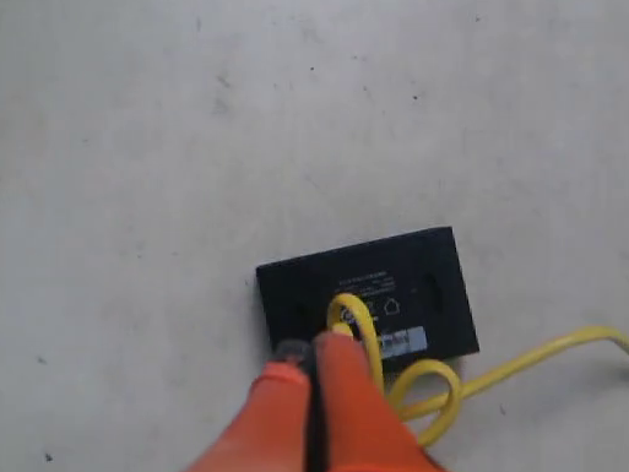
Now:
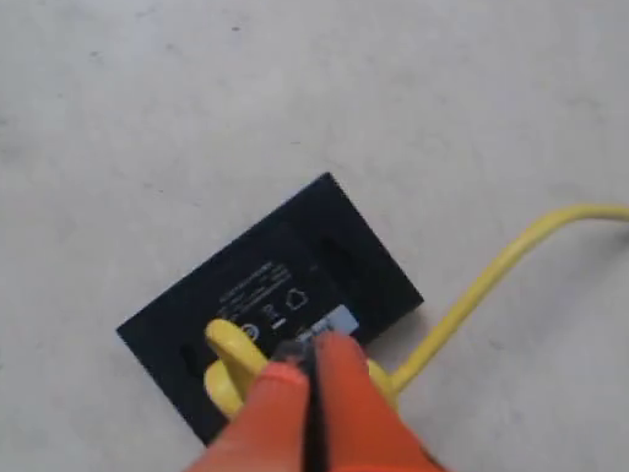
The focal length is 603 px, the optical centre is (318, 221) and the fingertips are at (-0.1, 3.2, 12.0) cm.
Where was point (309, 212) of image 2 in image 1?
[425, 250]
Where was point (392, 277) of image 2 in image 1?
[464, 325]
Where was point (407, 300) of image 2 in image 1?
[467, 346]
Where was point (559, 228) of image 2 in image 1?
[595, 340]
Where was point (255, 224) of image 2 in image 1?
[379, 240]
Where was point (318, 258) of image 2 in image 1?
[418, 285]
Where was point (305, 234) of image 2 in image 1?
[417, 264]
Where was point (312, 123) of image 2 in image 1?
[441, 187]
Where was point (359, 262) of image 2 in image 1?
[446, 302]
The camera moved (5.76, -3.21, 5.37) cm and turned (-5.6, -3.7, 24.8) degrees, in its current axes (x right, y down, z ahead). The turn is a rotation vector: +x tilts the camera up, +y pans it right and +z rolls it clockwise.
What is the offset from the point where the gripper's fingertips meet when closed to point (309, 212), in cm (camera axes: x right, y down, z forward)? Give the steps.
In image 1: (425, 250)
Lens distortion: small
Without the rotation = (425, 250) rotated by (5.6, 3.7, -24.8) degrees = (455, 136)
Parallax in x = 455 - 309 = 146 px
Pixels from centre = 455 - 318 = 137 px
Depth = (focal length × move right - pixels from centre × move ahead) / parallax = (603 × 5.76 - 137 × 5.37) / 146 = (3473.28 - 735.69) / 146 = 2737.59 / 146 = 18.8 cm
Right of the camera = (x - centre x) × depth / focal length = (309 - 318) × 18.8 / 603 = -0.3 cm
Down from the camera = (y - centre y) × depth / focal length = (212 - 221) × 18.8 / 603 = -0.3 cm
Offset = (right, down, depth) - fingertips = (-0.3, -0.3, 18.8) - (-0.1, 3.2, 12.0) = (-0.2, -3.5, 6.8) cm
Between the fingers? no
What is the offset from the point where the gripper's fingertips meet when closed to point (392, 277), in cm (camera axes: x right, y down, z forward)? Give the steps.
In image 1: (464, 325)
Lens distortion: small
Without the rotation = (464, 325) rotated by (5.6, 3.7, -24.8) degrees = (522, 189)
Parallax in x = 522 - 392 = 130 px
Pixels from centre = 522 - 318 = 204 px
Depth = (focal length × move right - pixels from centre × move ahead) / parallax = (603 × 5.76 - 204 × 5.37) / 130 = (3473.28 - 1095.48) / 130 = 2377.8 / 130 = 18.3 cm
Right of the camera = (x - centre x) × depth / focal length = (392 - 318) × 18.3 / 603 = 2.2 cm
Down from the camera = (y - centre y) × depth / focal length = (277 - 221) × 18.3 / 603 = 1.7 cm
Offset = (right, down, depth) - fingertips = (2.2, 1.7, 18.3) - (-0.1, 3.2, 12.0) = (2.3, -1.5, 6.3) cm
Between the fingers? no
